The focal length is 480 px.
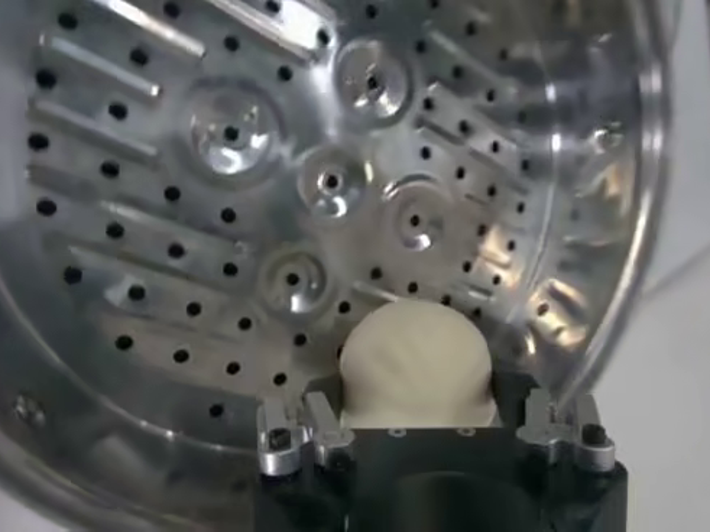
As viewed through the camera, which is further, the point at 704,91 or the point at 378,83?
the point at 704,91

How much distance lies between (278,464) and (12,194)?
0.463ft

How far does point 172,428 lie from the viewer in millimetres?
226

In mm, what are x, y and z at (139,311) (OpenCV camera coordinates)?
(-92, 20, 213)

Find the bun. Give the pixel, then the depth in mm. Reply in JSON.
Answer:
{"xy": [414, 365], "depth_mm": 221}

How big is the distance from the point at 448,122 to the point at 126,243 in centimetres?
16.5

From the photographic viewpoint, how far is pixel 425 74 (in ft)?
0.79

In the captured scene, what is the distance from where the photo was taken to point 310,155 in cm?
22.6

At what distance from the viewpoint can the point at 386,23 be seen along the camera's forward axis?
0.749ft

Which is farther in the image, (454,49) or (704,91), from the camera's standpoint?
(704,91)

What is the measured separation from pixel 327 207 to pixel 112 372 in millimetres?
119

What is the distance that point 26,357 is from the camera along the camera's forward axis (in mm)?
187

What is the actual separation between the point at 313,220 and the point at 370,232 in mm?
31

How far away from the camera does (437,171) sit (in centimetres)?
25.2

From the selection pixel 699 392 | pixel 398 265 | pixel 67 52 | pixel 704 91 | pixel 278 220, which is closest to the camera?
pixel 67 52

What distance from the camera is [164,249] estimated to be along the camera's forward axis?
212 mm

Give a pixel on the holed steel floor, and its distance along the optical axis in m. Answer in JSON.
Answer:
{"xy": [294, 188], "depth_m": 0.226}

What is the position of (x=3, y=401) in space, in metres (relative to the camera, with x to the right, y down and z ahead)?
(-0.113, 0.044, 0.163)

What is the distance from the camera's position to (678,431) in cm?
38.9
